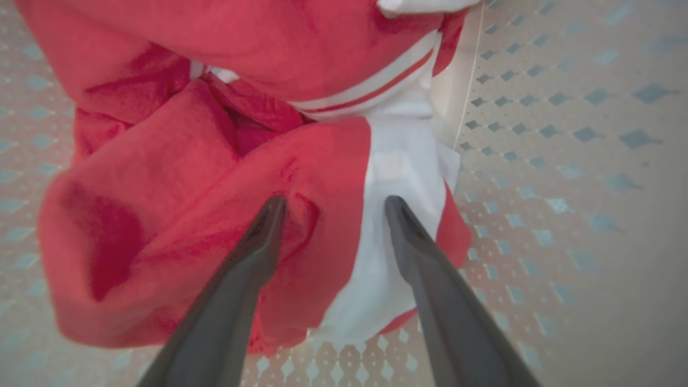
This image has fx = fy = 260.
camera to the point at [310, 91] distance pls
A) 11.1 cm B) 26.7 cm C) 17.2 cm D) 41.4 cm
=> A)
